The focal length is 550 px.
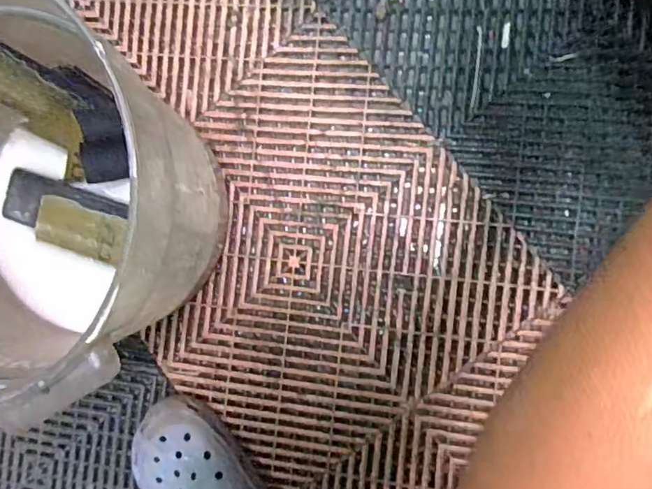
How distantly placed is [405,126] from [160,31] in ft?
1.003

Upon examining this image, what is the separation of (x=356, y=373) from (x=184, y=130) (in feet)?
1.026

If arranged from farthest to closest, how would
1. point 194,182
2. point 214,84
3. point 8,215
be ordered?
1. point 214,84
2. point 8,215
3. point 194,182

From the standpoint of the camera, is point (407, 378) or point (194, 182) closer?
point (194, 182)

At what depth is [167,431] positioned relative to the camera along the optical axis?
567 mm

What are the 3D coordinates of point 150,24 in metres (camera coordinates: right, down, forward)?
(-0.207, -0.258, 0.632)

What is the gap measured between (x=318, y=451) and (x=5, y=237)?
16.08 inches

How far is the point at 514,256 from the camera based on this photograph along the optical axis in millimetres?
587

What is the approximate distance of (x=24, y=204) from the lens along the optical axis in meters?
0.571

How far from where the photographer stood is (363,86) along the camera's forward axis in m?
0.612

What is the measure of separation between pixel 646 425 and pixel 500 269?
0.398 m

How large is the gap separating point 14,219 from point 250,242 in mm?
253

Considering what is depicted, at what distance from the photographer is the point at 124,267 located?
0.327 m

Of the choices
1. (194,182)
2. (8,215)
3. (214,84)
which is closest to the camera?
(194,182)

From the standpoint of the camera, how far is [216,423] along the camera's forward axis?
58.5cm

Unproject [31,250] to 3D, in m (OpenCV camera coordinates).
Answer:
(-0.318, 0.007, 0.574)

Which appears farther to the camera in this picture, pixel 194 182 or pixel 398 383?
pixel 398 383

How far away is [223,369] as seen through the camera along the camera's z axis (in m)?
0.622

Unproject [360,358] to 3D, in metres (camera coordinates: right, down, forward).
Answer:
(0.036, 0.123, 0.603)

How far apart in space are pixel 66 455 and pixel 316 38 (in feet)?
1.847

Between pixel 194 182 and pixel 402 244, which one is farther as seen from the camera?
pixel 402 244

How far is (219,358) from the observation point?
62.4 cm

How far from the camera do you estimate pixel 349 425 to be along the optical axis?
608 millimetres
